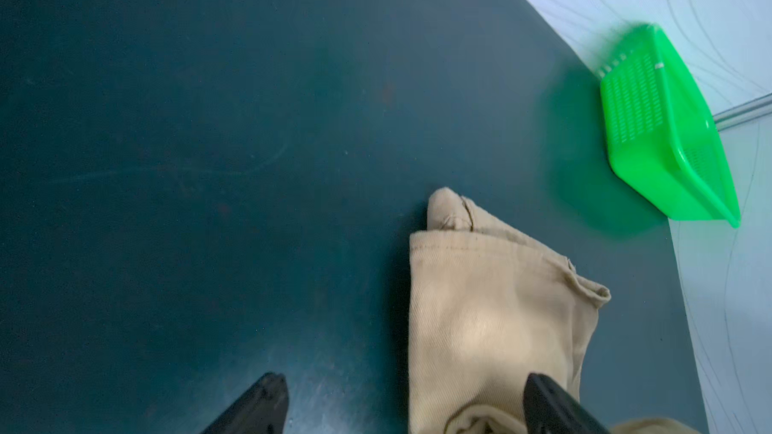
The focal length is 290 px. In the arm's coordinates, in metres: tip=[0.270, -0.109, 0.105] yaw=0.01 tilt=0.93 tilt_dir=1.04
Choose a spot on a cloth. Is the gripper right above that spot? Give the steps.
Cloth: at (505, 306)
Where the gripper would land: (318, 361)
Offset right in the picture ≈ 0.104 m
Offset up in the picture ≈ 0.030 m
Picture right, in the arm's axes = (cos(yaw), sin(yaw)) = (cos(0.01), sin(0.01)) = (1.000, 0.010)
Picture up, in the arm's axes = (-sin(yaw), cos(yaw)) = (-0.010, 1.000)
Move = offset right × picture right + offset up × picture up = 0.104 × (1.000, 0.010) + 0.030 × (-0.010, 1.000) = (0.104, 0.031) m
Goal = tip + move = (0.270, -0.109) + (0.104, 0.031) = (0.374, -0.078) m
Length of the move = √(0.104² + 0.031²) = 0.109 m
Lined up (within 0.02 m)? 0.109 ≥ 0.02, so no
